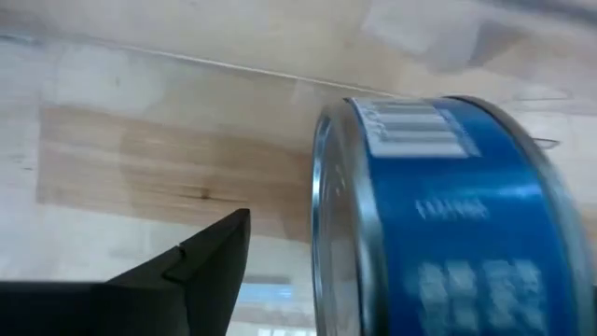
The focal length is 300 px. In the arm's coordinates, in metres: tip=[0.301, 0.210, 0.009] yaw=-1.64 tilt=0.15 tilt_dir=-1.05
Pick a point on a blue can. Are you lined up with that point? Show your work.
Blue can: at (448, 224)
Spot straight below the gripper: (325, 216)
Offset right in the image: about 0.008 m
Offset up in the image: about 0.025 m, after correcting for the viewing angle (in raw pixels, the point is below the landing spot)
Image right, in the arm's axes = (cos(yaw), sin(yaw)) = (cos(-1.64), sin(-1.64)) = (-0.069, -0.998)
Image up, in the arm's axes = (-sin(yaw), cos(yaw)) = (0.998, -0.069)
Move = offset right * image right + offset up * image up = 0.008 * (-0.069, -0.998) + 0.025 * (0.998, -0.069) = (0.024, -0.010) m
Goal = tip + move = (0.301, 0.210) + (0.024, -0.010) = (0.325, 0.200) m
Length of the move = sqrt(0.024^2 + (-0.010)^2) = 0.026 m
Lined up (within 0.02 m)? 0.026 >= 0.02, so no
